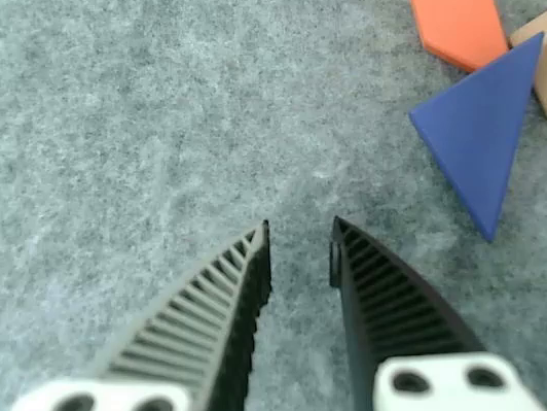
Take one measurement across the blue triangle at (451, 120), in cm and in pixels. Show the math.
Real size ≈ 3.3 cm
Opposite edges: (412, 110), (519, 137)
Size in the image = √((519 − 412)² + (137 − 110)²) = 110 px
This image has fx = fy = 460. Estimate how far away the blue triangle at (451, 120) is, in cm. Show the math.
Depth = focal length × real size ÷ size in the image = 460 × 3.3 ÷ 110 = 13.8 cm
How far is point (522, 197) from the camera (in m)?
0.151
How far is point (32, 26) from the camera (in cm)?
17.1
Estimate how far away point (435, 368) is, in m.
0.074
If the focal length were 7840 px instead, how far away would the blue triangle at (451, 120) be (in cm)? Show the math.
Depth = focal length × real size ÷ size in the image = 7840 × 3.3 ÷ 110 = 235.2 cm
